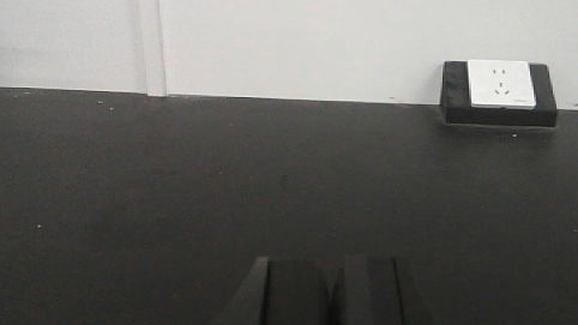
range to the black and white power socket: 31.6 inches
